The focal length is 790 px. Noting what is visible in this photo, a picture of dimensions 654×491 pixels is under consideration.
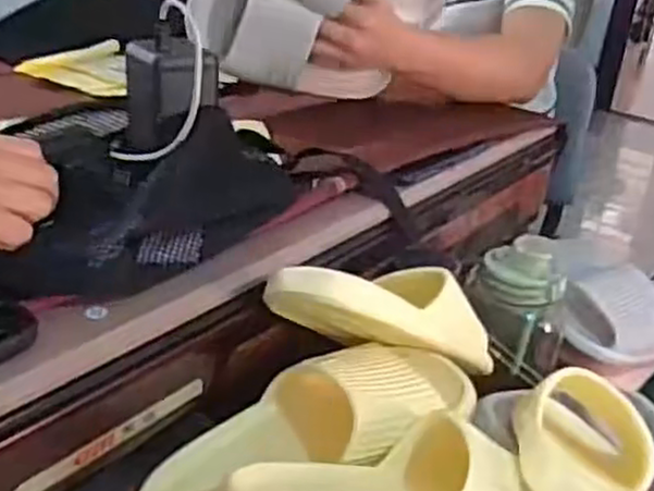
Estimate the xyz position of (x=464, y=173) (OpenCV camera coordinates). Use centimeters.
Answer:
(14.1, -7.3, 80.7)

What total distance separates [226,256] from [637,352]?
20.04 inches

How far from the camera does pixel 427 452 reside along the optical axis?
51.0 centimetres

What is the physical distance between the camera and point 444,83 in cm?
99.4

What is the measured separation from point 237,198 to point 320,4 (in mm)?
318

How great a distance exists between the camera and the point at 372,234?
69.0 cm

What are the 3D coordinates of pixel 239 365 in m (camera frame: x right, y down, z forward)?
(-0.064, 0.089, 0.586)

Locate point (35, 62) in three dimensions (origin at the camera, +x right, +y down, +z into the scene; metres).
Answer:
(-0.356, -0.223, 0.985)

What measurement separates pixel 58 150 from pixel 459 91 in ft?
1.950

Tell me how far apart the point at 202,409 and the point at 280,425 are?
0.189ft

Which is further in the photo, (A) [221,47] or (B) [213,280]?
(A) [221,47]

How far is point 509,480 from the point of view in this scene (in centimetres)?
46.0

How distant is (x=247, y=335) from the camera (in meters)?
0.572

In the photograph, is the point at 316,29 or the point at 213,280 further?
the point at 316,29

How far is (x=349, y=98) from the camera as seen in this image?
96.8 cm

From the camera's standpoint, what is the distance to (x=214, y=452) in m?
0.536

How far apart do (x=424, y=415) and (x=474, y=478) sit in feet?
0.243

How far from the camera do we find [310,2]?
840 millimetres

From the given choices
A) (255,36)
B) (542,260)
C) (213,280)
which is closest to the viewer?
(213,280)

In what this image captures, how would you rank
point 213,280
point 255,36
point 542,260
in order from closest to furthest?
point 213,280, point 542,260, point 255,36

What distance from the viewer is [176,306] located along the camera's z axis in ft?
1.734

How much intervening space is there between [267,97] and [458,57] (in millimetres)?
246

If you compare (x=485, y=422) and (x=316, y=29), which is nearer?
(x=485, y=422)
